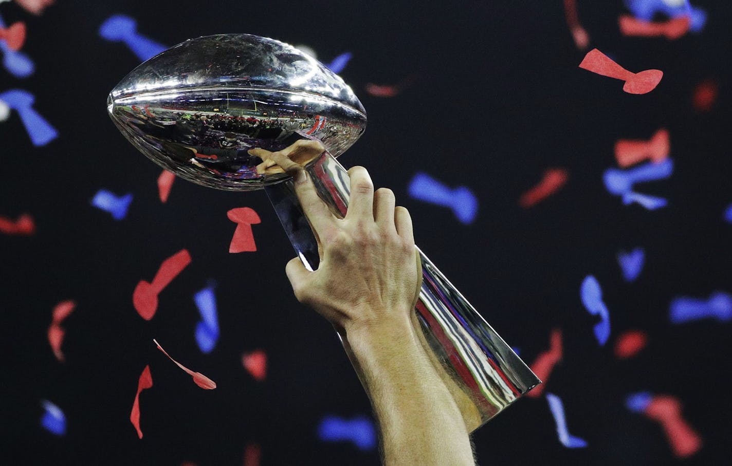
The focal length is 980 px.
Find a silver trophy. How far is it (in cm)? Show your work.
Location: (276, 115)
Edges: (165, 51), (523, 393)
Size in the image = √((523 − 165)² + (393 − 51)²) = 495 px
Actual size ≈ 52.4 cm
Distance from the camera = focal length × actual size ÷ size in the image = 980 × 52.4 ÷ 495 = 103.7 cm
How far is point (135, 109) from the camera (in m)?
1.02
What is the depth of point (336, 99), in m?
1.06
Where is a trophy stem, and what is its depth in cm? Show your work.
Location: (433, 307)
Edges: (288, 180), (517, 397)
Size in the image = √((517 − 288)² + (397 − 180)²) = 315 px
Actual size ≈ 34.7 cm
Distance from the camera = focal length × actual size ÷ size in the image = 980 × 34.7 ÷ 315 = 108.0 cm
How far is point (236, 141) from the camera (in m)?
1.01
